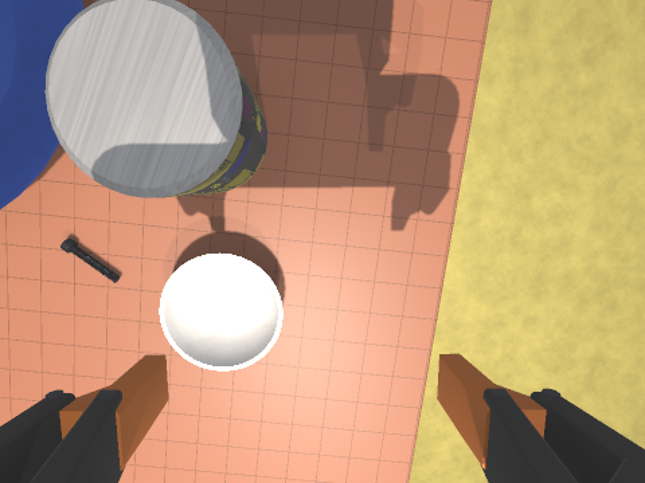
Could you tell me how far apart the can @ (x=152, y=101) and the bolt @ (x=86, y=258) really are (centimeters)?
I get 16.1 centimeters.
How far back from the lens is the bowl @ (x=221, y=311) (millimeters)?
That's 249 millimeters.
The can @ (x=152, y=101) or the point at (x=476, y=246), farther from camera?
Farther: the point at (x=476, y=246)
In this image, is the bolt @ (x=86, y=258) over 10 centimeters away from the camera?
yes
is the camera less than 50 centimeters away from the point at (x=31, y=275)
yes
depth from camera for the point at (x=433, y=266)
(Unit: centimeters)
That's 25.8 centimeters.
